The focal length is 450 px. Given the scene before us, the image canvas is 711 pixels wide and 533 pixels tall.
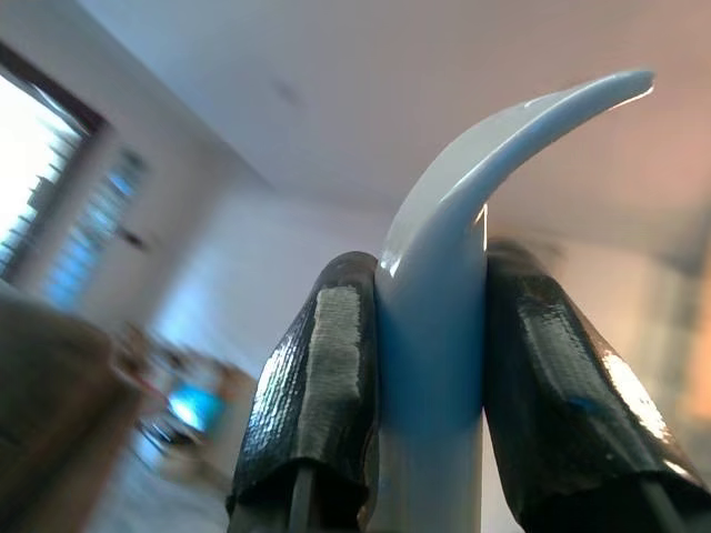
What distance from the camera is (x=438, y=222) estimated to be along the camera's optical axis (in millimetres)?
74

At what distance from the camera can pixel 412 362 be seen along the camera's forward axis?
0.257 feet

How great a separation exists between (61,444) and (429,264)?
3.300 feet

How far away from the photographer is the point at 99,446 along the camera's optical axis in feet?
2.923

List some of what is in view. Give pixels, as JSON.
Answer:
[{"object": "ceiling", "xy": [366, 100]}]

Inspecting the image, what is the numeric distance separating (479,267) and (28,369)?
1039 millimetres

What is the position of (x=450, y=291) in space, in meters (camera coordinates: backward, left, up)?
(-0.075, -0.016, -0.005)

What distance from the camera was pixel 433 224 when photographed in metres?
0.074

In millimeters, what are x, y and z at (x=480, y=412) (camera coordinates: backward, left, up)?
(-83, -23, -28)

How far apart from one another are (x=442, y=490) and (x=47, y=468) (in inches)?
39.23

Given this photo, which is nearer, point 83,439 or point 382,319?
point 382,319

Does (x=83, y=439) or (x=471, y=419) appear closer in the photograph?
(x=471, y=419)

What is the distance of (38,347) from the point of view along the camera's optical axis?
0.894m

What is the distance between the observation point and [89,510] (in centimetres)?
87.4

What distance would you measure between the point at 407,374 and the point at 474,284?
0.020m

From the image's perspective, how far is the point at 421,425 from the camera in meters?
0.083

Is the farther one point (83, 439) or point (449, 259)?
point (83, 439)

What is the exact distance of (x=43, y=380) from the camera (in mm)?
851
